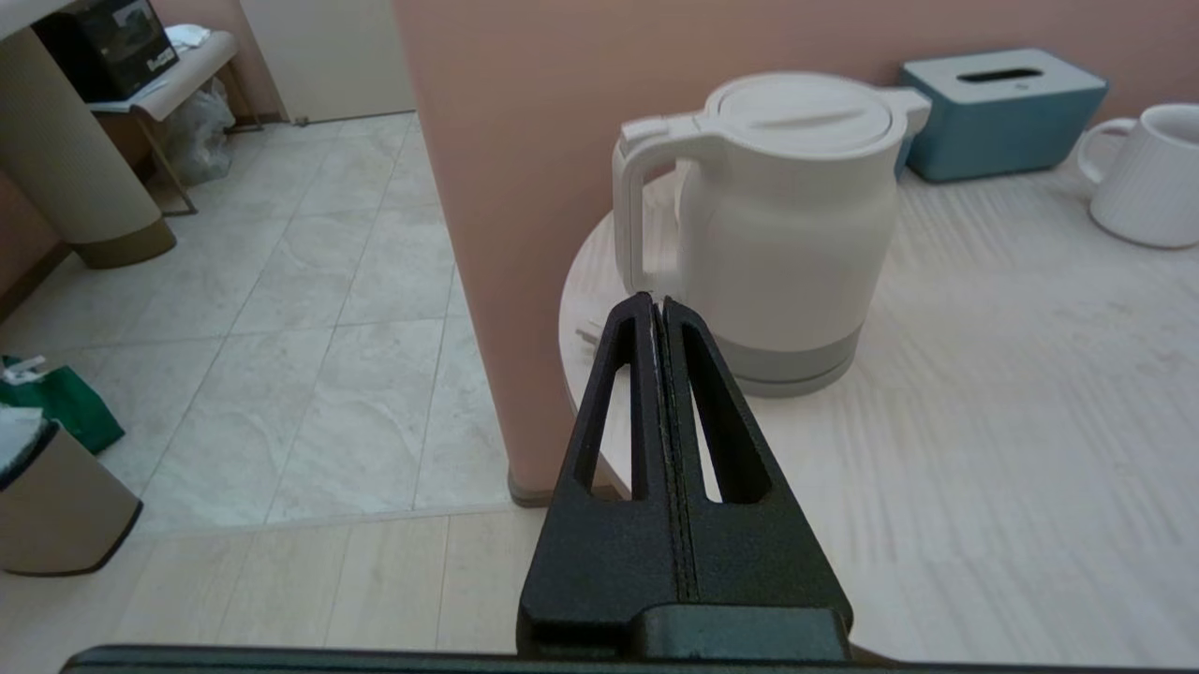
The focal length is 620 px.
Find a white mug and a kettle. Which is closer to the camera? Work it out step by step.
White mug: pixel (1147, 195), depth ≈ 53.7 cm
Kettle: pixel (789, 143), depth ≈ 33.9 cm
Depths: 33.9 < 53.7
Closer: kettle
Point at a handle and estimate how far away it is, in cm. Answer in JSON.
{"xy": [1117, 127], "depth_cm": 56.1}
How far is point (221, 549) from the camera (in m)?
1.189
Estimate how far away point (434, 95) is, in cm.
67.4
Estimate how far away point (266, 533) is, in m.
1.207
